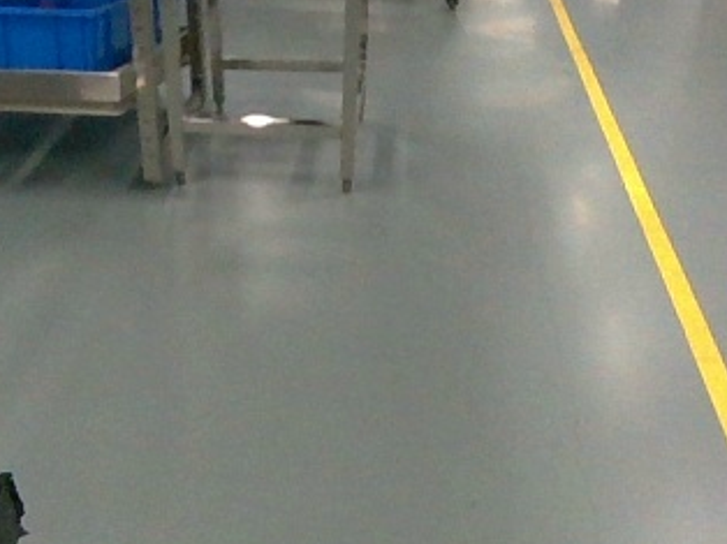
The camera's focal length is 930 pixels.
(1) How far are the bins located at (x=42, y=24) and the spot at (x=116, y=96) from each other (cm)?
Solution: About 24.2 cm.
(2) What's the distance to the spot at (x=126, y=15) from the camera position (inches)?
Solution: Estimated at 94.4 in.
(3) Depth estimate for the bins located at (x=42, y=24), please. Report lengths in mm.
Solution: I'd say 2212 mm.
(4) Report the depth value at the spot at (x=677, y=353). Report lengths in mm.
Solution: 1924 mm or so.
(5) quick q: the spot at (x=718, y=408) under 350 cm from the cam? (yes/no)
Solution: yes
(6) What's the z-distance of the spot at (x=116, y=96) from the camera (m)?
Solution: 2.261 m.
